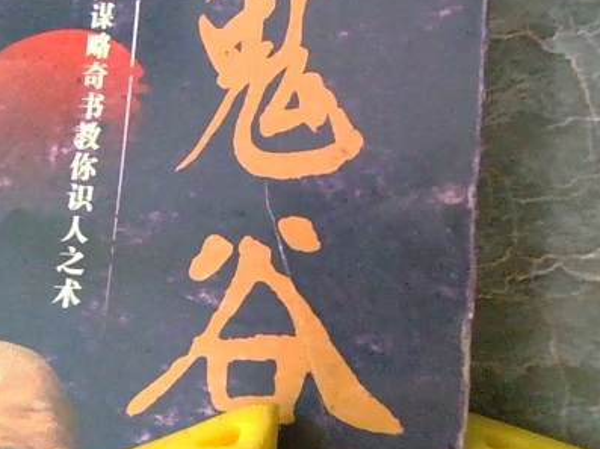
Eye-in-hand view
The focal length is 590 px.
Checking the cover located at (180, 162) against the spot at (585, 245), the one with less depth is the spot at (585, 245).
The distance of the spot at (585, 245) from the cover located at (180, 162) is about 66 mm.
The spot at (553, 91) and the spot at (286, 58) sit about 41 mm from each other.
Seen from the camera, the spot at (529, 427) lies at a depth of 84 mm.
